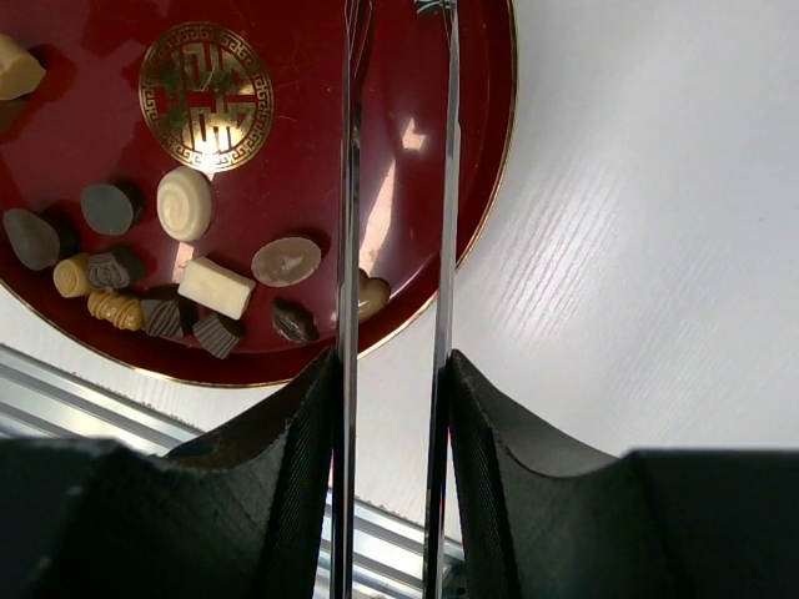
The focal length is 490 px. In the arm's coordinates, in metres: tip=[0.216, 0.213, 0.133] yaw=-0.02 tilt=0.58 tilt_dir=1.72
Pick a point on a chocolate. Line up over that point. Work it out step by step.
Chocolate: pixel (217, 331)
Spot straight below the gripper: (420, 268)
Gap right in the image ≈ -0.110 m
Gap up in the image ≈ -0.037 m
Image right, in the arm's axes = (cos(yaw), sin(yaw)) = (cos(-0.02), sin(-0.02)) = (1.000, -0.020)
Image up, in the arm's axes = (-sin(yaw), cos(yaw)) = (0.020, 1.000)
Move = gap right × image right + gap up × image up = -0.110 × (1.000, -0.020) + (-0.037) × (0.020, 1.000) = (-0.111, -0.035) m
New position = tip + move = (0.216, 0.213) + (-0.111, -0.035) = (0.105, 0.178) m
Distance to move = √((-0.111)² + (-0.035)²) = 0.116 m
Lined up before moving (within 0.02 m)? 0.116 ≥ 0.02, so no
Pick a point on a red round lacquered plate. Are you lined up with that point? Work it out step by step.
Red round lacquered plate: pixel (254, 71)
Spot straight below the gripper: (420, 268)
Gap right in the image ≈ -0.083 m
Gap up in the image ≈ 0.096 m
Image right, in the arm's axes = (cos(yaw), sin(yaw)) = (cos(-0.02), sin(-0.02)) = (1.000, -0.020)
Image up, in the arm's axes = (-sin(yaw), cos(yaw)) = (0.020, 1.000)
Move = gap right × image right + gap up × image up = -0.083 × (1.000, -0.020) + 0.096 × (0.020, 1.000) = (-0.081, 0.098) m
New position = tip + move = (0.216, 0.213) + (-0.081, 0.098) = (0.135, 0.311) m
Distance to move = √((-0.081)² + 0.098²) = 0.127 m
Lined up (within 0.02 m)? 0.127 ≥ 0.02, so no
